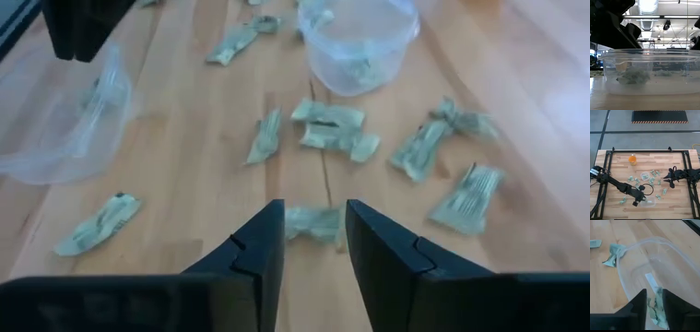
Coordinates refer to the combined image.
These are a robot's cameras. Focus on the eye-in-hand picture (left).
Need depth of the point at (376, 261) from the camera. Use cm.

7.8

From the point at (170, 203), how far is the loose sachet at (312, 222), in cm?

10.6

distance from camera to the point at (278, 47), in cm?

31.5

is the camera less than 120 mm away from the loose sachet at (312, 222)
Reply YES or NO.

NO

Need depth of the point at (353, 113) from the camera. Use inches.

9.4

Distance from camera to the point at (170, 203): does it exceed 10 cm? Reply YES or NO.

YES

